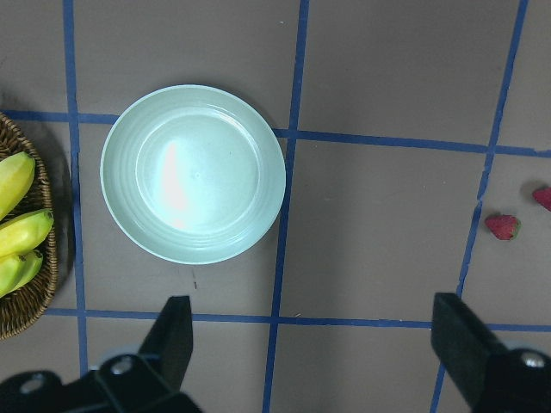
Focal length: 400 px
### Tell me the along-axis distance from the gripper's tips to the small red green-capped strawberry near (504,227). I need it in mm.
Roughly 323 mm.

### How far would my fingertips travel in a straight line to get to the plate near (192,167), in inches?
Roughly 12.8 in.

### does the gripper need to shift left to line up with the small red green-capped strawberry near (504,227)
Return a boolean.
False

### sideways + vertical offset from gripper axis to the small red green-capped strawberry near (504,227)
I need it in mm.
Right: 246 mm, down: 54 mm.

